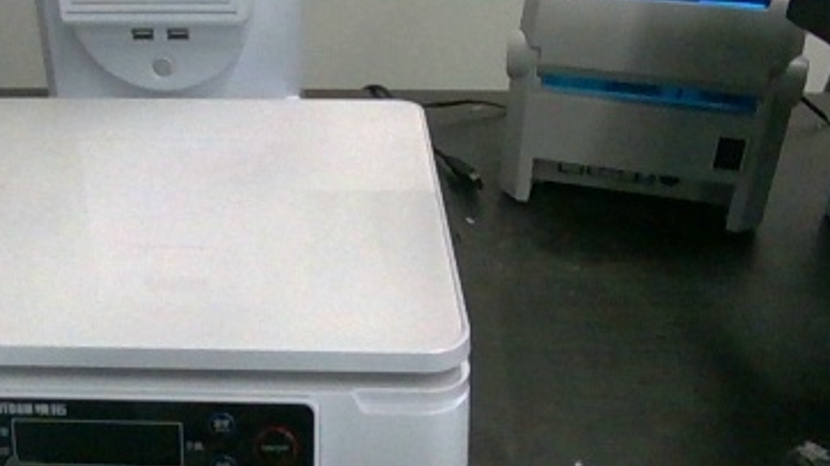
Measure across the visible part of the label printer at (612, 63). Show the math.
Physical size ≈ 18.3 cm
Endpoints: (510, 48), (802, 92)
Apparent size = √((802 − 510)² + (92 − 48)²) = 295 px
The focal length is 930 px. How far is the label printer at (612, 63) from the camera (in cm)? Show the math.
Depth = focal length × physical size / apparent size = 930 × 18.3 / 295 = 57.7 cm
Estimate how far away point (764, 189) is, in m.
0.608
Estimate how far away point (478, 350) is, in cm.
51.0
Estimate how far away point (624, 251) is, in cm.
60.5
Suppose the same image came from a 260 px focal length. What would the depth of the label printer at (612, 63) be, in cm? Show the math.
Depth = focal length × physical size / apparent size = 260 × 18.3 / 295 = 16.1 cm
